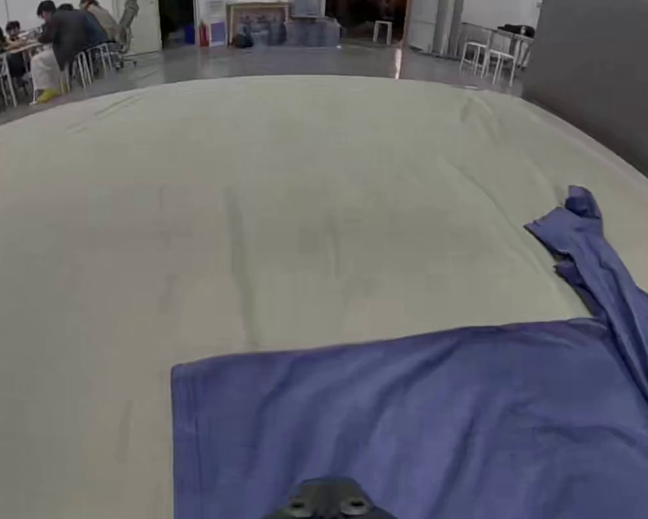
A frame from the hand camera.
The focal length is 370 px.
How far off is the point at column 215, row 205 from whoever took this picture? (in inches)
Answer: around 17.3 in
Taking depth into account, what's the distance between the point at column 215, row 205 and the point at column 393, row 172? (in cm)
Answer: around 25.8 cm
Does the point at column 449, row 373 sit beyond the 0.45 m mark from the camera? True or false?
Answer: false
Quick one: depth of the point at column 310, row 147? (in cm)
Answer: around 59.0 cm
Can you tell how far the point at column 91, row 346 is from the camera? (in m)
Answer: around 0.268 m
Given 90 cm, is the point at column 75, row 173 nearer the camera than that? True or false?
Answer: true
